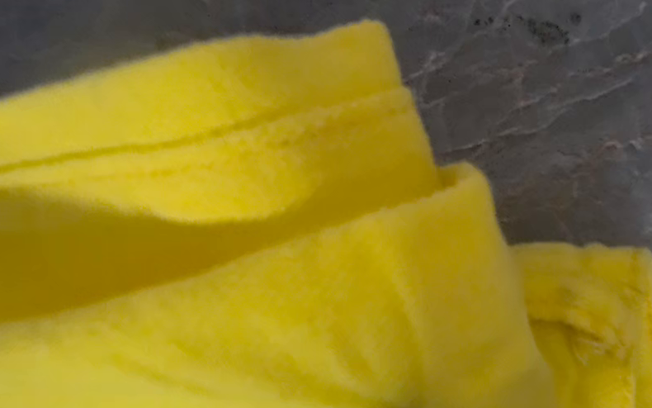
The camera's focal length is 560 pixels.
- Relative to the camera, is point (494, 91) nearer than point (115, 9)?
= yes
